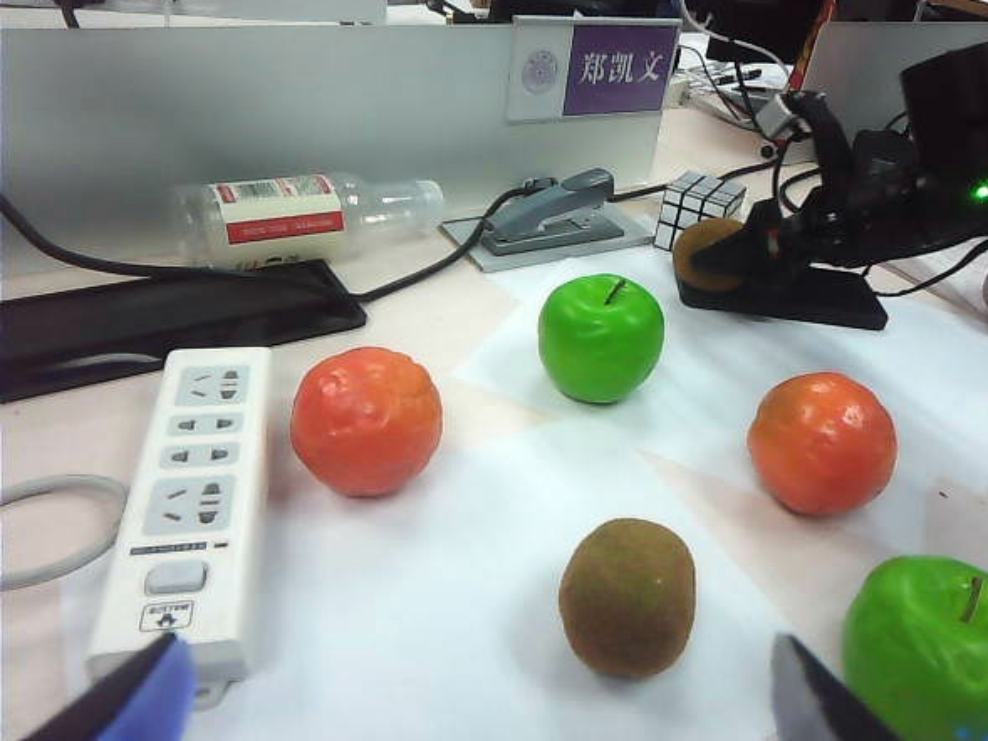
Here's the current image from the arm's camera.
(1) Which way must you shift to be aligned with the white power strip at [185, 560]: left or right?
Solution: left
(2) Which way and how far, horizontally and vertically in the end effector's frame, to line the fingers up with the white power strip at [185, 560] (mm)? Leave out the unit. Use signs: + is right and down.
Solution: (-142, 151)
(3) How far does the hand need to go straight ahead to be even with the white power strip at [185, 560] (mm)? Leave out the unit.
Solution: 164
